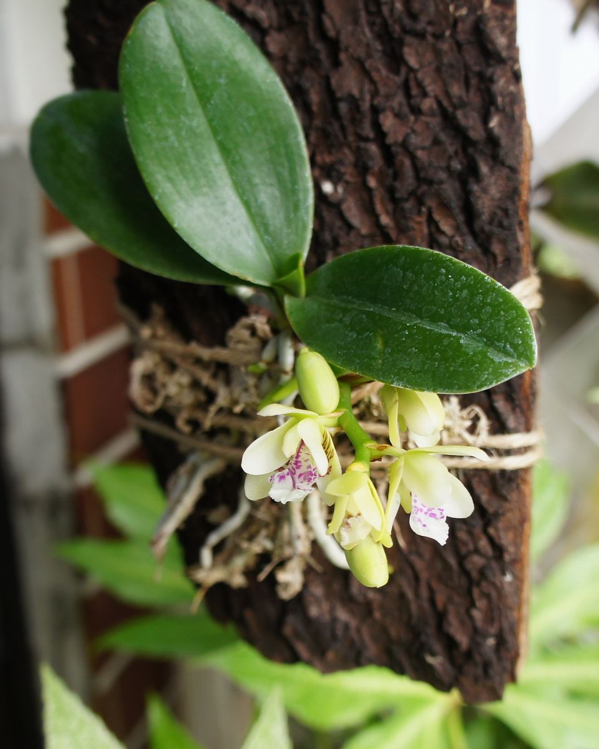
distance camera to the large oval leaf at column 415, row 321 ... 0.249 m
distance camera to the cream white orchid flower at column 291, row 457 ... 0.247 m
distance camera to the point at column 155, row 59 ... 0.274 m
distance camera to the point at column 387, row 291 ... 0.258 m
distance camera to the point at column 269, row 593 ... 0.341 m
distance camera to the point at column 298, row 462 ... 0.246 m
